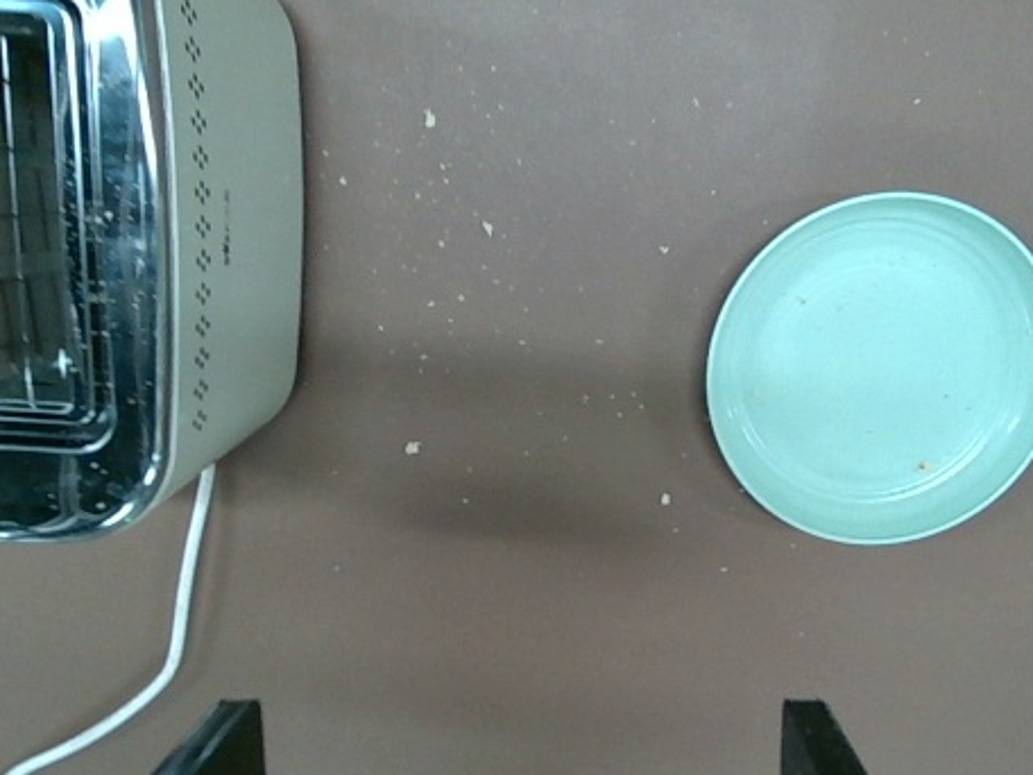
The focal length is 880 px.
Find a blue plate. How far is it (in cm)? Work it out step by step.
Position in the image: (886, 352)
Endpoints: (885, 193), (885, 542)
Size in the image = 542 - 193 = 349 px
True size ≈ 20.0 cm
Distance = focal length × true size / size in the image = 880 × 20.0 / 349 = 50.4 cm
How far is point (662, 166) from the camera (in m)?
0.48
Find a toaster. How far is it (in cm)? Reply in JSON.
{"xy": [78, 98], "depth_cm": 29.5}
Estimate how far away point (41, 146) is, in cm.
33.8
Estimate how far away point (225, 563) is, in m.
0.53
